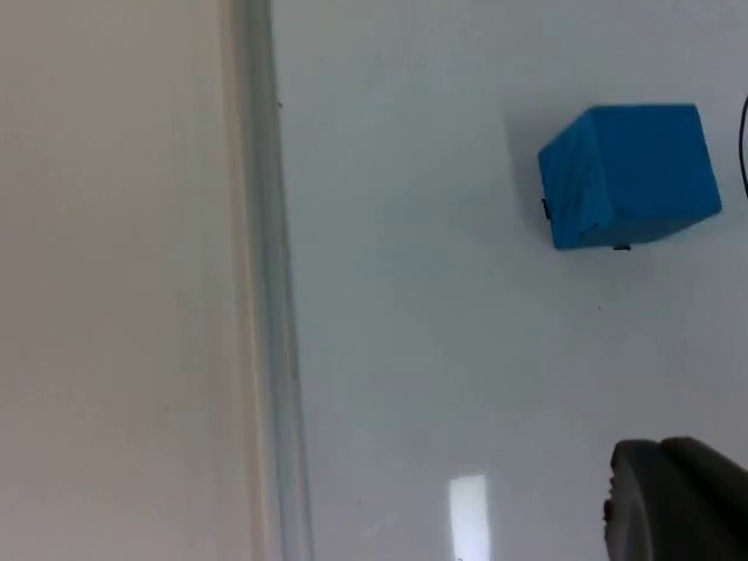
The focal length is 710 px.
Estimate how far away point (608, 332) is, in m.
0.334
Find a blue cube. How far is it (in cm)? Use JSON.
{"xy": [627, 174], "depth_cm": 29.1}
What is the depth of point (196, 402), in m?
0.282
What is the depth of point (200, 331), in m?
0.290
